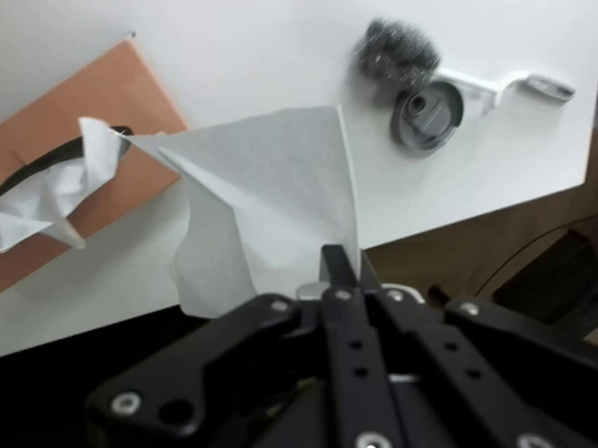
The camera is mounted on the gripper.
Looking at this photo, what's the depth of the point at (104, 142)?
A: 24.8 cm B: 35.2 cm C: 17.5 cm
B
What depth does the camera see the round grey lid seen at (427, 119) at?
A: 113.2 cm B: 56.5 cm
B
The round grey lid seen at (427, 119) and the point at (75, 98): distance?
A: 22.8 cm B: 7.5 cm C: 39.7 cm D: 13.1 cm
C
Say the depth of the point at (473, 281).
A: 191.9 cm B: 908.4 cm C: 88.2 cm D: 417.6 cm
A
What distance is the point at (75, 98) from the camera at?
A: 19.0 cm B: 34.3 cm
B
Quick one: depth of the point at (398, 269)?
A: 176.9 cm B: 106.9 cm
A
Straight-line distance, the point at (473, 281) to the point at (482, 204)?
A: 42.8 cm B: 24.2 cm C: 75.8 cm D: 134.3 cm
D
